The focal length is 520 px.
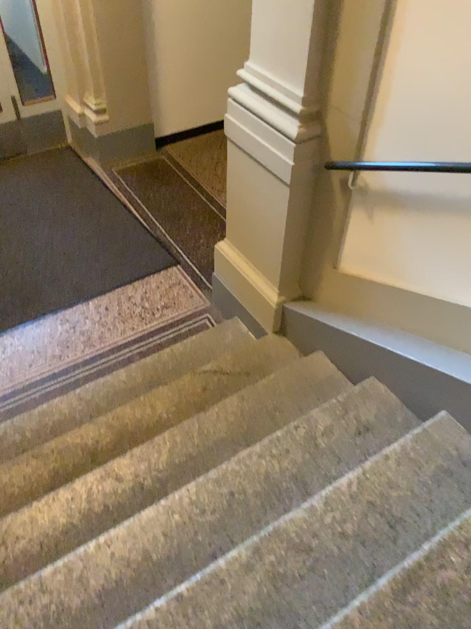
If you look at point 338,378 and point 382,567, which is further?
point 338,378

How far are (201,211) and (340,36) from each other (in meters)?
2.37

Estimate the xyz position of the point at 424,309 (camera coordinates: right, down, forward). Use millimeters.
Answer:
(744, 7, 2039)

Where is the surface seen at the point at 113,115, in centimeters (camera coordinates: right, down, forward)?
(-102, -161, 436)

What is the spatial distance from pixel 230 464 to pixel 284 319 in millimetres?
975

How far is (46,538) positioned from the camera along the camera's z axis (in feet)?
6.21

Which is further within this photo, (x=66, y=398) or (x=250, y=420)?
(x=66, y=398)

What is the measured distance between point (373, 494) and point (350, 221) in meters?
1.12

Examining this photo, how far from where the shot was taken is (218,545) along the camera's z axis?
1738mm

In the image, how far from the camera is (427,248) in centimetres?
193

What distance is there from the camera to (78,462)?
2.27 metres

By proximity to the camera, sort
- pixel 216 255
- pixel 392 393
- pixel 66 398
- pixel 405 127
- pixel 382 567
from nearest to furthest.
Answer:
pixel 382 567
pixel 405 127
pixel 392 393
pixel 66 398
pixel 216 255

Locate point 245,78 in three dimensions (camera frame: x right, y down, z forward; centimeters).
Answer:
(5, -102, 231)

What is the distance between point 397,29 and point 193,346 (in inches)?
73.6

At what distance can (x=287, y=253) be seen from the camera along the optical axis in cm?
252

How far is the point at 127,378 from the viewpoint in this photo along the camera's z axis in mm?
2799

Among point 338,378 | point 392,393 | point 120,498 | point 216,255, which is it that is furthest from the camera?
point 216,255

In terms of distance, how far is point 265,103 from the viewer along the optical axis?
2229mm

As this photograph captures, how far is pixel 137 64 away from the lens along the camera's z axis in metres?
4.18

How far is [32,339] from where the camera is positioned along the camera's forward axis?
10.3ft

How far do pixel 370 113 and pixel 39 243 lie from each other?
8.82 ft

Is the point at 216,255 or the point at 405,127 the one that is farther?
the point at 216,255

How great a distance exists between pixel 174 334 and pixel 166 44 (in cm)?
260
